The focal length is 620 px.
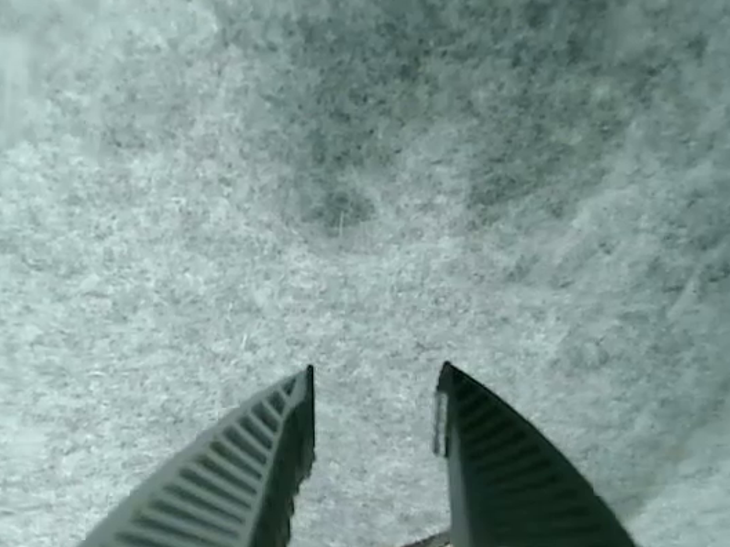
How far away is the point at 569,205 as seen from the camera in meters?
0.148

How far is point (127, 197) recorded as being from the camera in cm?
13.2

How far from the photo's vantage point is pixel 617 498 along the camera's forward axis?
235 millimetres

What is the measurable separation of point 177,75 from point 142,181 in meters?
0.025

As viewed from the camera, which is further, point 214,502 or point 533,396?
point 533,396

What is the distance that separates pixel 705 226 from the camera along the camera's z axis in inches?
6.18

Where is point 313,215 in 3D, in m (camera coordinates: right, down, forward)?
(-0.012, -0.013, 0.141)

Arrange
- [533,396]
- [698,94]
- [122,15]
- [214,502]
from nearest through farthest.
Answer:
[214,502] < [122,15] < [698,94] < [533,396]

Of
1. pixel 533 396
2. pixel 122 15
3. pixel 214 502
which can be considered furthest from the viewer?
pixel 533 396

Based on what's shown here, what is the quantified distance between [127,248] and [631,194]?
0.385ft

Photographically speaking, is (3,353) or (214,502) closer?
(214,502)

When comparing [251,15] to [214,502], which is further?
[251,15]

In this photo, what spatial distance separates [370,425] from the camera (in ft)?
0.622

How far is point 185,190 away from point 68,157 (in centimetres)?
2.3

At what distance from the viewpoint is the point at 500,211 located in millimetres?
147

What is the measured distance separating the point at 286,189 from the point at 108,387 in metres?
0.076

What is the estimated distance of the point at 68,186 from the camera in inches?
5.09

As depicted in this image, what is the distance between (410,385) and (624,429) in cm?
8.1

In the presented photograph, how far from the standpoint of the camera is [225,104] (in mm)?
123

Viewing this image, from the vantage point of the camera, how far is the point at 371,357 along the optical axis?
0.171 metres

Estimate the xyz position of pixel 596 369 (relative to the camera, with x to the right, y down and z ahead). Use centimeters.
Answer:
(7.0, 2.9, 18.6)

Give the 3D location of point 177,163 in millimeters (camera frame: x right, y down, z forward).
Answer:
(-39, -23, 129)

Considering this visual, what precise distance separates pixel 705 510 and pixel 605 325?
0.134 m
